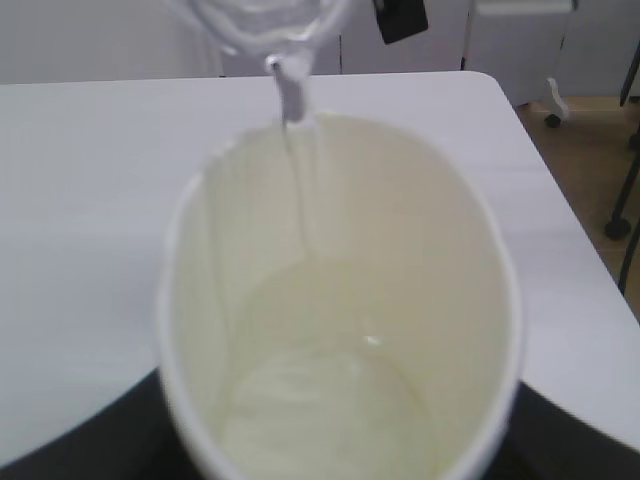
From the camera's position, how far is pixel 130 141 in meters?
0.456

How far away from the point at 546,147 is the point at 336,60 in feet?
2.661

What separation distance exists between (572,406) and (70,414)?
24.5 cm

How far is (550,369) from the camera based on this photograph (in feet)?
0.837

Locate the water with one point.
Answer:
(300,190)

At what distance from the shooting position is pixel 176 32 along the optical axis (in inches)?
49.14

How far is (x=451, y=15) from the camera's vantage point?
5.305 ft

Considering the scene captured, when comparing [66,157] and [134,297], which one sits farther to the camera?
[66,157]

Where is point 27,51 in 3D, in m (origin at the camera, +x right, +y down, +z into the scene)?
(-0.415, -0.244, 0.704)

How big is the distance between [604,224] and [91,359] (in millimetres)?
1516

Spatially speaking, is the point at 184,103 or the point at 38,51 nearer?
the point at 184,103

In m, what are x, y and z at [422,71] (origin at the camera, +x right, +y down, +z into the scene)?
(0.358, -0.531, 1.723)

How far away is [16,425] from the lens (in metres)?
0.243

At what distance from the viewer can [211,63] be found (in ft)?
4.975

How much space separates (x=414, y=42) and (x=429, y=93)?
1.261 m

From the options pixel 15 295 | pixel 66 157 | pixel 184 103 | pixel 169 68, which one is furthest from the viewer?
pixel 169 68

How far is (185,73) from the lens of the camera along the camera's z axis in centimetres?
131.7

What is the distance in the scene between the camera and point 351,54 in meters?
1.655
